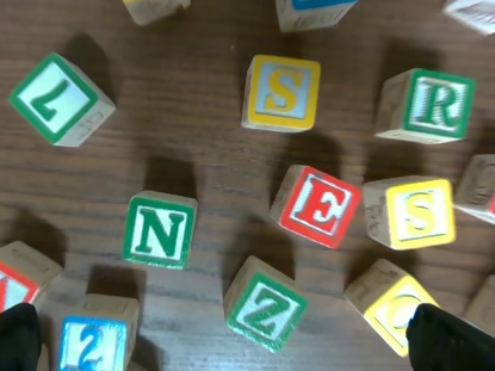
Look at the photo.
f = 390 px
[request] If the green-edged cube at x=426, y=99 and the yellow-faced cube at x=283, y=78 swapped places, would the green-edged cube at x=426, y=99 end up farther left in the picture?
[reply] yes
[request] To swap the places of the green-edged cube at x=426, y=99 and the yellow-faced cube at x=283, y=78, which way in the image must the yellow-faced cube at x=283, y=78 move, left or right?
[reply] right
